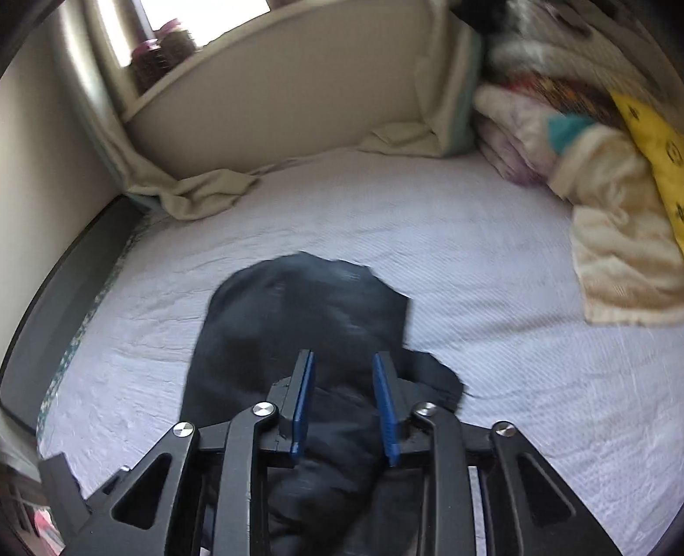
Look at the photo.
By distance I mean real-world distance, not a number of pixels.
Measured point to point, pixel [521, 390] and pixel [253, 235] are 0.604 m apart.
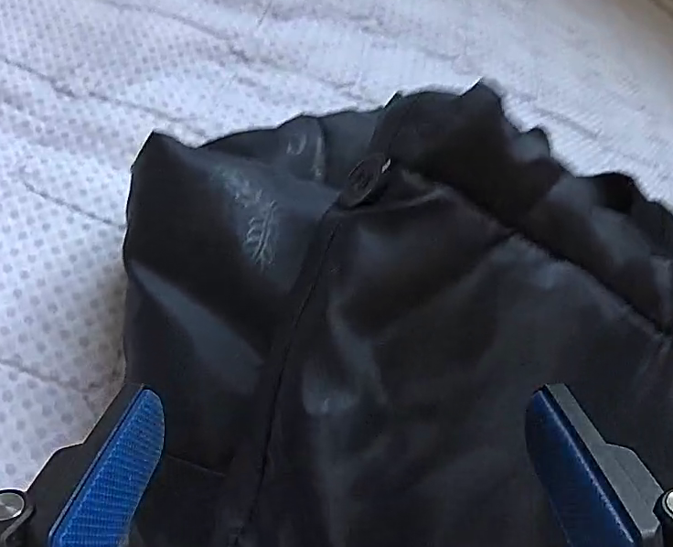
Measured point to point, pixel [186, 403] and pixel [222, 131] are 0.166 m apart.
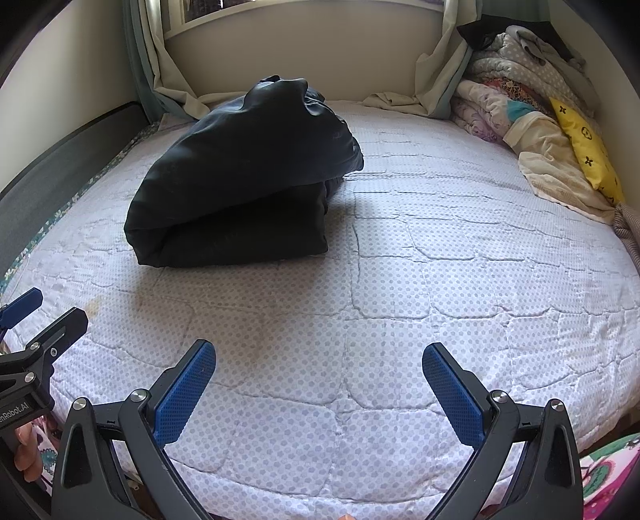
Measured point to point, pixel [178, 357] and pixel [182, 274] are 0.096 m apart.
